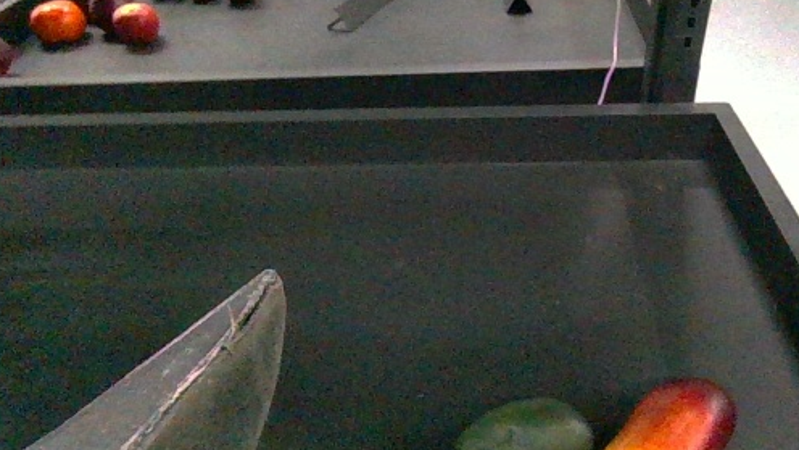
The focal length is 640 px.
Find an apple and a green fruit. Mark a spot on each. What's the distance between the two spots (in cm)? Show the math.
Apple: at (137, 25), depth ≈ 116.5 cm
Green fruit: at (529, 437), depth ≈ 46.1 cm
Gap in the image plane ≈ 80.9 cm
Depth gap = 116.5 - 46.1 = 70.4 cm
Straight-line distance = √(gap in the image plane² + depth gap²) = √(80.9² + 70.4²) = 107.2 cm
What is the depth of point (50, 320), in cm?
62.2
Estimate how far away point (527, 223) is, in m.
0.738
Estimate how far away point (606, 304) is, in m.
0.632
